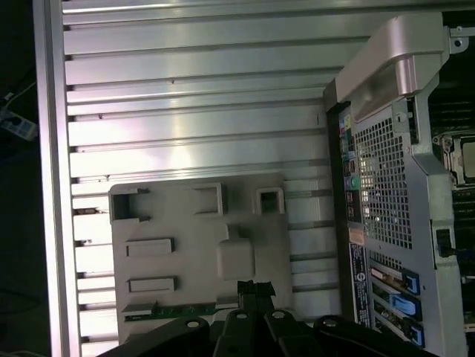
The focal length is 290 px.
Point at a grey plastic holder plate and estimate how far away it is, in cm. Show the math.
Pixel: (190, 237)
Endpoints: (114, 264), (289, 251)
Apparent size = √((289 - 114)² + (264 - 251)²) = 175 px
Physical size ≈ 21.7 cm
Depth = focal length · physical size / apparent size = 290 · 21.7 / 175 = 36.0 cm
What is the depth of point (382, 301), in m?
0.32
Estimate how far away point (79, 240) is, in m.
0.37
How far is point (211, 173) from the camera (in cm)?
37.4
